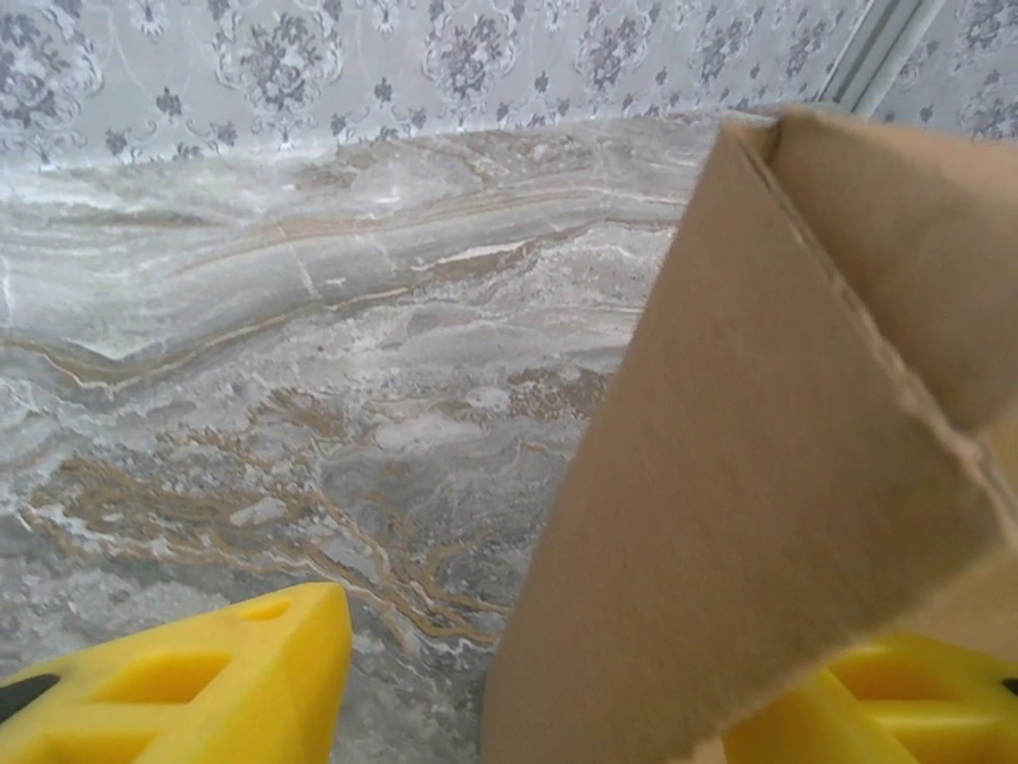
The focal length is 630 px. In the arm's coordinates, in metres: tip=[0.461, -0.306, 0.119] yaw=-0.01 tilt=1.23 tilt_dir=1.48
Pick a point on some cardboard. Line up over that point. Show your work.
Cardboard: at (786, 489)
Spot straight below the gripper: below the image
Error right in the image ~ 0.014 m
Error up in the image ~ -0.007 m (measured in the arm's xy plane; from this camera angle, the point appears above the landing spot)
Image right, in the arm's axes = (cos(yaw), sin(yaw)) = (cos(-0.01), sin(-0.01)) = (1.000, -0.010)
Image up, in the arm's axes = (-sin(yaw), cos(yaw)) = (0.010, 1.000)
Move = error right * image right + error up * image up = 0.014 * (1.000, -0.010) + (-0.007) * (0.010, 1.000) = (0.014, -0.007) m
Target = tip + move = (0.461, -0.306) + (0.014, -0.007) = (0.475, -0.313) m
Length of the move = sqrt(0.014**2 + (-0.007)**2) = 0.016 m
Lined up already (within 0.02 m)? 0.016 < 0.02, so yes
